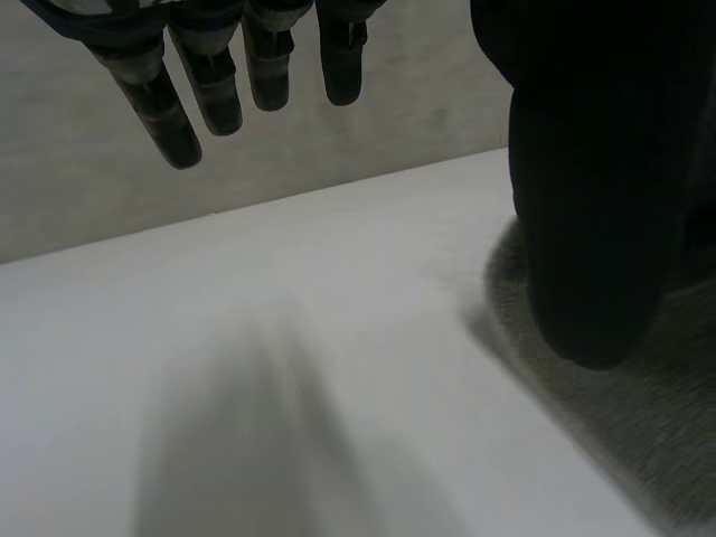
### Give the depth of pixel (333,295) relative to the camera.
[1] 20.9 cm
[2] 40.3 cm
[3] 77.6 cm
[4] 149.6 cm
2

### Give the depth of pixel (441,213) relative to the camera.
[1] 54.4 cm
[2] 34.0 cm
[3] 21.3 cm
1

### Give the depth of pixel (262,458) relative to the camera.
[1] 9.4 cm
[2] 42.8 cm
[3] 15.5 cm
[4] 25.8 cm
4

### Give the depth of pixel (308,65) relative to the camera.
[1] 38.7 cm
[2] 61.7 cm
2

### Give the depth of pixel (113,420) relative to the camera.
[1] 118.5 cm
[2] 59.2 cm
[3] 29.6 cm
3

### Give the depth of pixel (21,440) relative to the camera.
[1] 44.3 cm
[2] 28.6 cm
2

